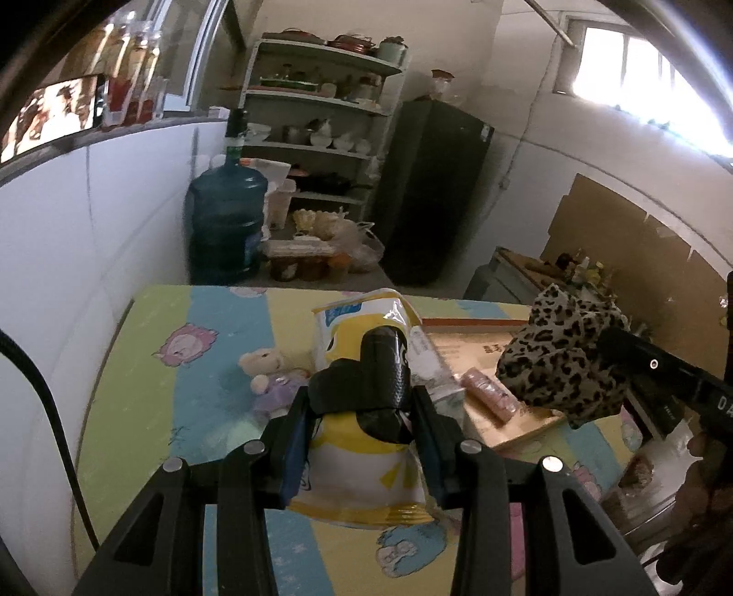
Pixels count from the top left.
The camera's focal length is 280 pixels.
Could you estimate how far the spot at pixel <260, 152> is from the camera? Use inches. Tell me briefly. Around 63.4 in.
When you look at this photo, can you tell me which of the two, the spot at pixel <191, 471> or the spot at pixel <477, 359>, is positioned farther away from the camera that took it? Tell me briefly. The spot at pixel <477, 359> is deeper.
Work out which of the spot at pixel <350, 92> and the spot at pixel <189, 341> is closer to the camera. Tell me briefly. The spot at pixel <189, 341> is in front.
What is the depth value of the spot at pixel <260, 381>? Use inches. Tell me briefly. About 10.7 in from the camera.
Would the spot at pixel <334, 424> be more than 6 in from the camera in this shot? no
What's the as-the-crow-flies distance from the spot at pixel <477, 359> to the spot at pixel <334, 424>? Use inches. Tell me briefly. 15.3 in or so.
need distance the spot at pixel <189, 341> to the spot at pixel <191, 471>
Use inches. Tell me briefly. I get 12.1 in.
